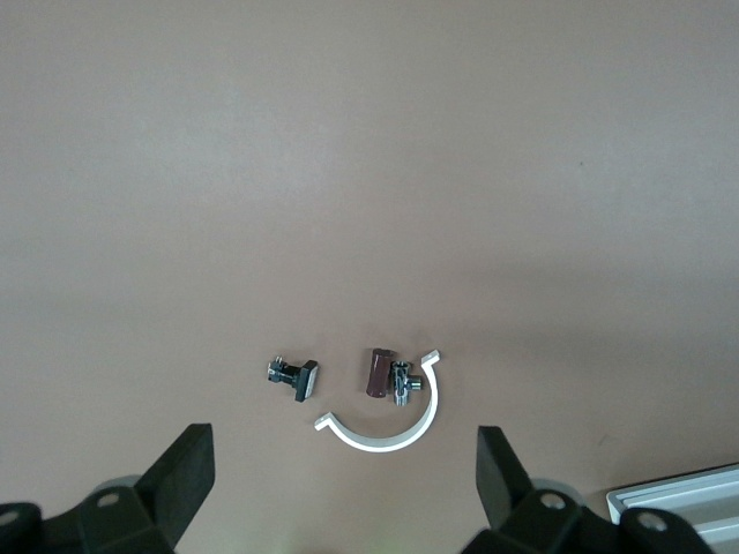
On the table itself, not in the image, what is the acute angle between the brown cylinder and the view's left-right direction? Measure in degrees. 80
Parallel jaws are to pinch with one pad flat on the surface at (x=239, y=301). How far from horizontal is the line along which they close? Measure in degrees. 90
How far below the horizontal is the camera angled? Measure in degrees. 80
